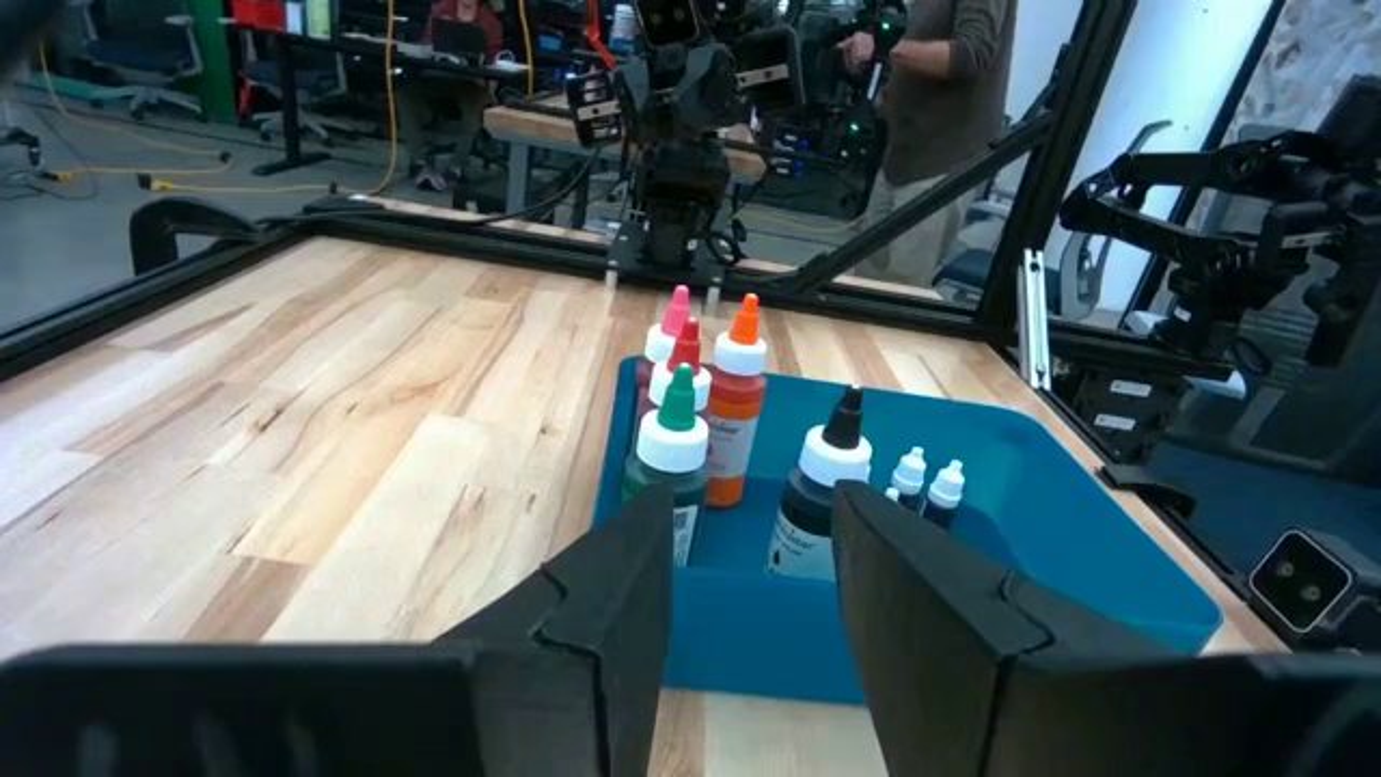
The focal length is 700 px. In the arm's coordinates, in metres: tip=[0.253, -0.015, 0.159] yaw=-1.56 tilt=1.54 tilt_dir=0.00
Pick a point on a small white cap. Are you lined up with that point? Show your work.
Small white cap: at (674, 452)
Where the gripper would land if it went straight down: below the picture
Gap right in the picture ≈ -0.007 m
Gap up in the picture ≈ 0.151 m
Picture right, in the arm's axes = (cos(yaw), sin(yaw)) = (cos(-1.56), sin(-1.56)) = (0.011, -1.000)
Picture up, in the arm's axes = (-sin(yaw), cos(yaw)) = (1.000, 0.011)
Move = gap right × picture right + gap up × picture up = -0.007 × (0.011, -1.000) + 0.151 × (1.000, 0.011) = (0.151, 0.009) m
Goal = tip + move = (0.253, -0.015) + (0.151, 0.009) = (0.404, -0.006) m
Distance to move = √(0.151² + 0.009²) = 0.151 m
Lined up (within 0.02 m)? 0.151 ≥ 0.02, so no
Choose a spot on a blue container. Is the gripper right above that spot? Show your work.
Blue container: at (760, 644)
Where the gripper would land if it went straight down: below the picture
Gap right in the picture ≈ 0.038 m
Gap up in the picture ≈ 0.123 m
Picture right, in the arm's axes = (cos(yaw), sin(yaw)) = (cos(-1.56), sin(-1.56)) = (0.011, -1.000)
Picture up, in the arm's axes = (-sin(yaw), cos(yaw)) = (1.000, 0.011)
Move = gap right × picture right + gap up × picture up = 0.038 × (0.011, -1.000) + 0.123 × (1.000, 0.011) = (0.123, -0.037) m
Goal = tip + move = (0.253, -0.015) + (0.123, -0.037) = (0.376, -0.052) m
Distance to move = √(0.123² + (-0.037)²) = 0.128 m
Lined up (within 0.02 m)? 0.128 ≥ 0.02, so no
